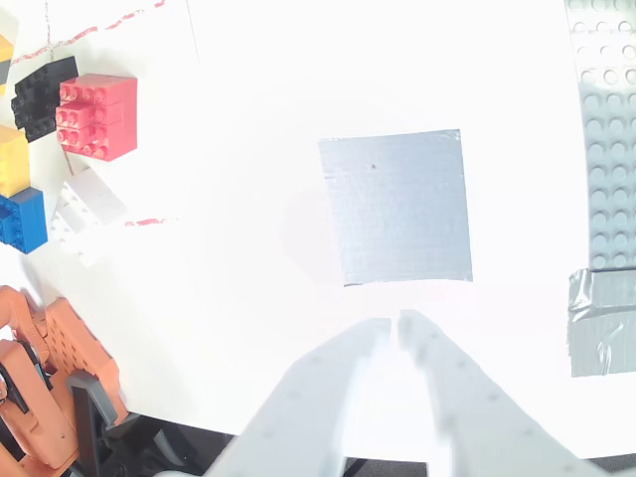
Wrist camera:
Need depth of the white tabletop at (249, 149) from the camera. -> Roughly 20.4 centimeters
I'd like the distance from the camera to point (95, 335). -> Roughly 28.5 centimeters
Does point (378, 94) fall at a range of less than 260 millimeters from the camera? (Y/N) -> Y
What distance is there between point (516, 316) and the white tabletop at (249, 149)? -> Roughly 12.0 centimeters
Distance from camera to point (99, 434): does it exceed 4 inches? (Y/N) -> Y
